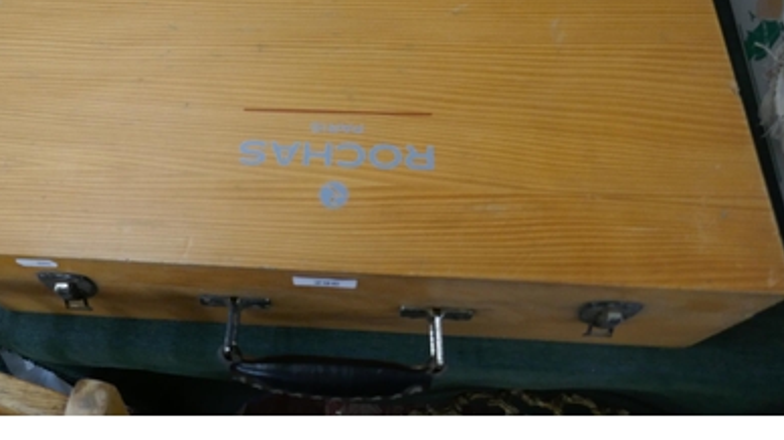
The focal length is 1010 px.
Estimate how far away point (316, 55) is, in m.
0.602
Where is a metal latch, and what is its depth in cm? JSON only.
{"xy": [607, 315], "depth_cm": 56.2}
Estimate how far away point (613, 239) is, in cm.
54.1
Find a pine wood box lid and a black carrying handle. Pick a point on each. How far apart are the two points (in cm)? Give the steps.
Pine wood box lid: pixel (358, 63), depth ~ 59.8 cm
Black carrying handle: pixel (332, 368), depth ~ 54.0 cm
Offset across the image ~ 16.6 cm
Depth offset = 59.8 - 54.0 = 5.8 cm
Total distance = sqrt(offset across the image**2 + depth offset**2) = sqrt(16.6**2 + 5.8**2) = 17.6 cm
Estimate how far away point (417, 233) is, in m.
0.548
